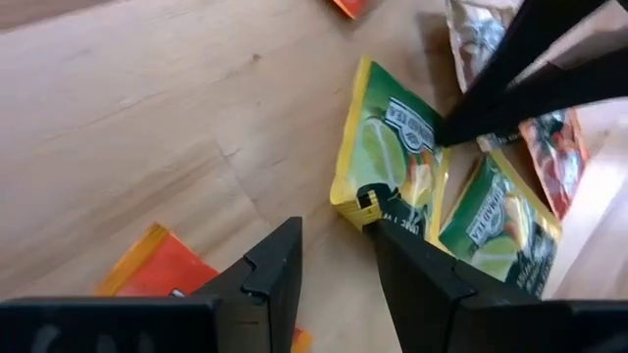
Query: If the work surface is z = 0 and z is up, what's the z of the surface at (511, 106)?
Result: 1.2 inches.
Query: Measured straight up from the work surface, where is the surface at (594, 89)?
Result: 2.2 inches.
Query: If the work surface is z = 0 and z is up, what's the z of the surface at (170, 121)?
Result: 0.0 inches.
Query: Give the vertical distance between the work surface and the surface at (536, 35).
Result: 1.8 inches.
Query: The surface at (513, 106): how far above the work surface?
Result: 1.2 inches.
